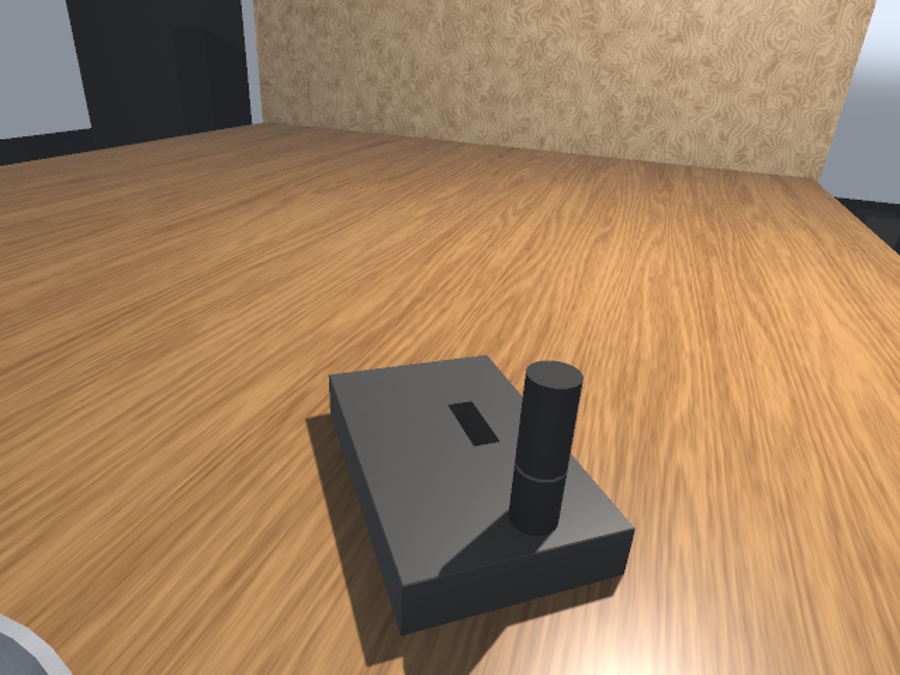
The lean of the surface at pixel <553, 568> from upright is 0 deg.
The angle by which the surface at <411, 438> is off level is 0 deg.
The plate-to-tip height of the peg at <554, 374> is 2.5 inches.
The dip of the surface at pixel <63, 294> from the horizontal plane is 0 deg.
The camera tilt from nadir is 64 deg.
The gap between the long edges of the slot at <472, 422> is 0.5 inches.
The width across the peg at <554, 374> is 0.8 inches.
